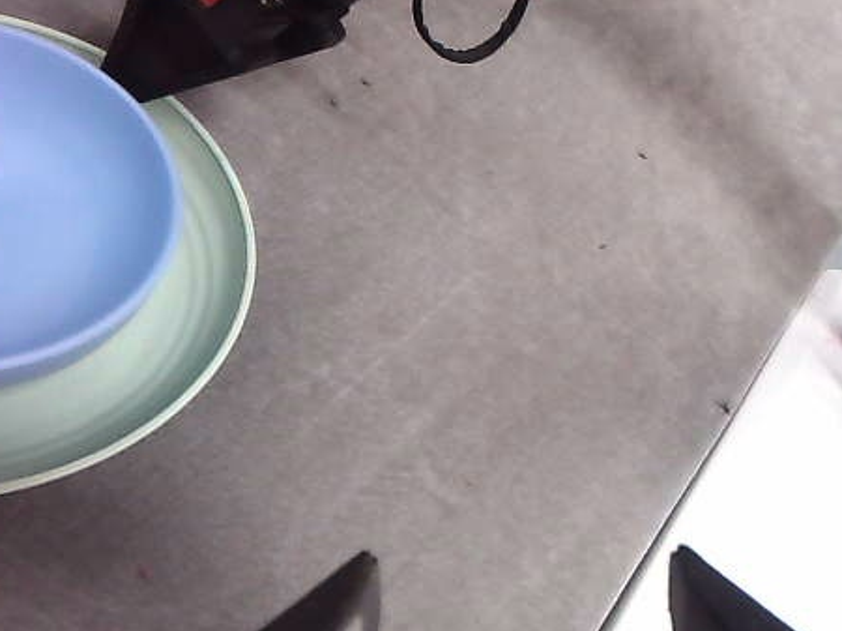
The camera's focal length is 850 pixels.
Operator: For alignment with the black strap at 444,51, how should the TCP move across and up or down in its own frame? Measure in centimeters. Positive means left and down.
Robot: (4.4, -7.1)
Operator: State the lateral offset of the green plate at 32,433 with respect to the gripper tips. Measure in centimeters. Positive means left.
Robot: 16.6
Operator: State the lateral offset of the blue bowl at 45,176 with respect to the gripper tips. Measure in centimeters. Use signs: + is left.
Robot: 18.4
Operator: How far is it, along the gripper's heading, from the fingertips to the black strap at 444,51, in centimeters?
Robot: 37.1
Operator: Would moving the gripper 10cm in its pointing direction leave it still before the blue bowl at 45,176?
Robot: yes
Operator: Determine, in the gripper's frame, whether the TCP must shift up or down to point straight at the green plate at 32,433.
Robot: down
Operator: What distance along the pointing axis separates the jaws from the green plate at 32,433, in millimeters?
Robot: 155
